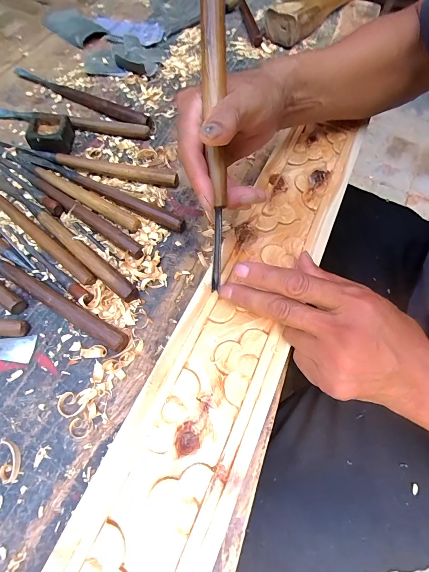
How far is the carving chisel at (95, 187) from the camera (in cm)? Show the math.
Endpoints: (15, 148), (184, 229)
Actual size ≈ 22.8 cm
Size in pixels = sqrt((184 - 15)^2 + (229 - 148)^2) = 187 px
Focal length ≈ 300 px
Distance from the camera = focal length * actual size / size in pixels = 300 * 22.8 / 187 = 36.6 cm
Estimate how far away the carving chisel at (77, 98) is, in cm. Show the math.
Endpoints: (15, 73), (153, 124)
Actual size ≈ 21.5 cm
Size in pixels = sqrt((153 - 15)^2 + (124 - 73)^2) = 147 px
Distance from the camera = focal length * actual size / size in pixels = 300 * 21.5 / 147 = 43.9 cm
